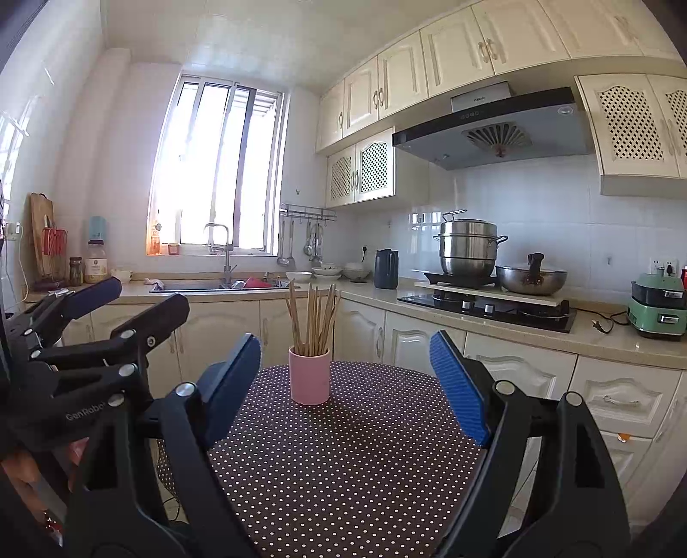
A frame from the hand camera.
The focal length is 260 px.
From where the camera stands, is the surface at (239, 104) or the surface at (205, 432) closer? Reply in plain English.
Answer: Between the surface at (239, 104) and the surface at (205, 432), the lens is nearest to the surface at (205, 432).
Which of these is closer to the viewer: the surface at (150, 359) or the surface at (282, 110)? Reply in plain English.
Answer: Between the surface at (282, 110) and the surface at (150, 359), the nearer to the camera turns out to be the surface at (150, 359).
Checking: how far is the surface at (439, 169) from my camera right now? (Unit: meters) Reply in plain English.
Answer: The surface at (439, 169) sits 1.54 m from the camera.
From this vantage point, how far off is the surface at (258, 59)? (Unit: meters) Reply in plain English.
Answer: The surface at (258, 59) lies at roughly 1.41 m from the camera.
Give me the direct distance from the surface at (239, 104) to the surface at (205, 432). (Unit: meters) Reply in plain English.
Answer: The real-world distance between the surface at (239, 104) and the surface at (205, 432) is approximately 2.23 m.
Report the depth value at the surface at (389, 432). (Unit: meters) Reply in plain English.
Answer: The distance from the camera to the surface at (389, 432) comes out to 0.39 m.
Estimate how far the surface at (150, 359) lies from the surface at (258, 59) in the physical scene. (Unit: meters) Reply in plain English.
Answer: Straight-line distance, the surface at (258, 59) to the surface at (150, 359): 2.00 m.
